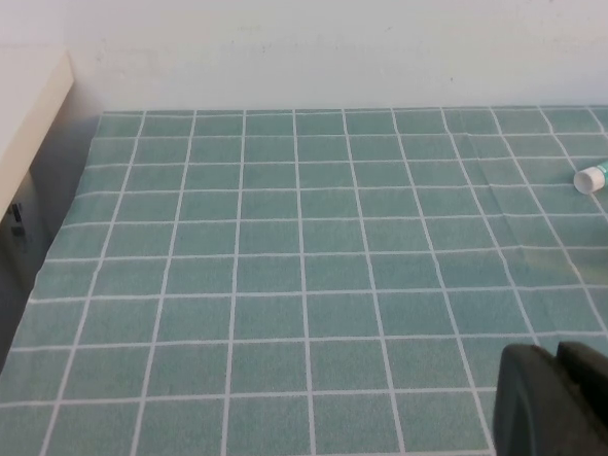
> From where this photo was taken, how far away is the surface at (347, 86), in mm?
598 millimeters.
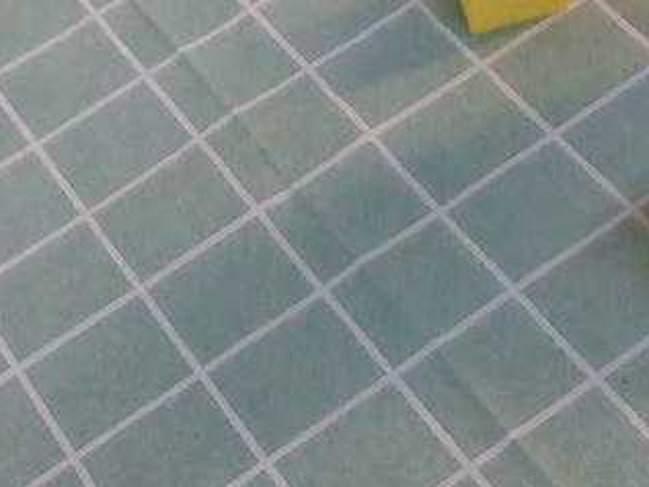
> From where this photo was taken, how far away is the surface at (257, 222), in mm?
424 millimeters.
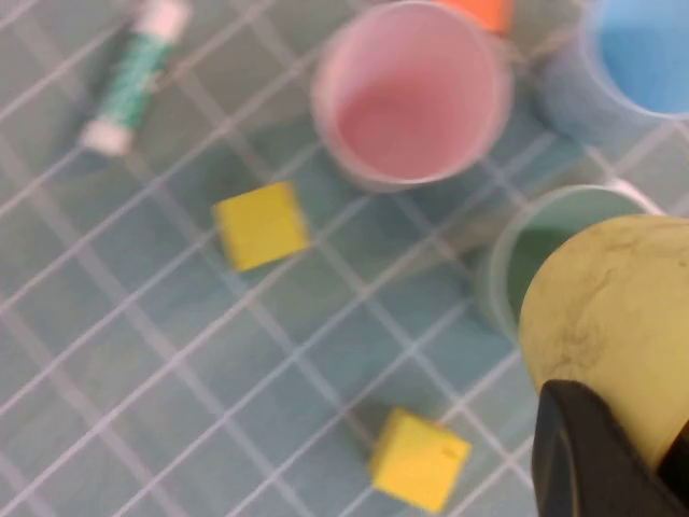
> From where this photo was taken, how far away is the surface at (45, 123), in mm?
344 millimeters.
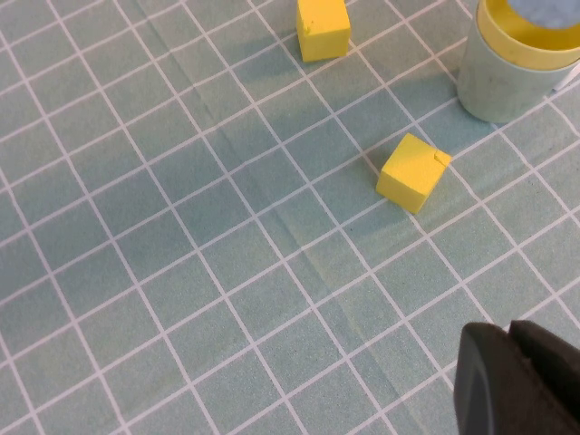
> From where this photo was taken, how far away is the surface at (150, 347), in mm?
371 millimeters.
